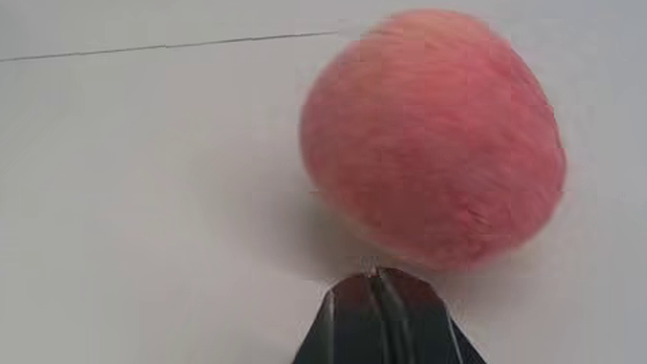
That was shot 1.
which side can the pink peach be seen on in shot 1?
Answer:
right
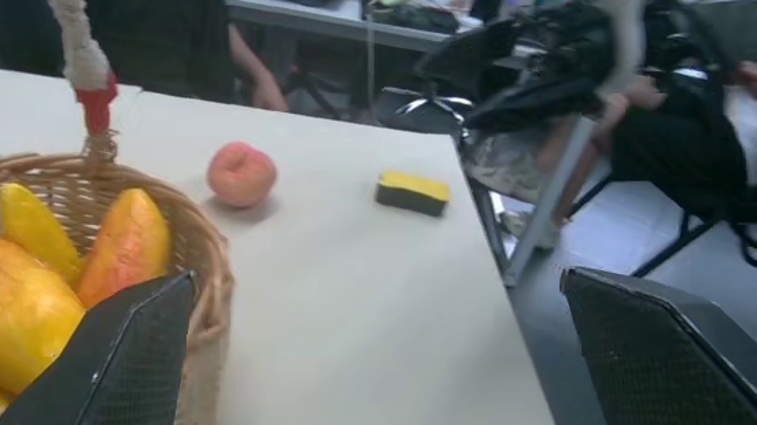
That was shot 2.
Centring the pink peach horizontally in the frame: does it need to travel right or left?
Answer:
right
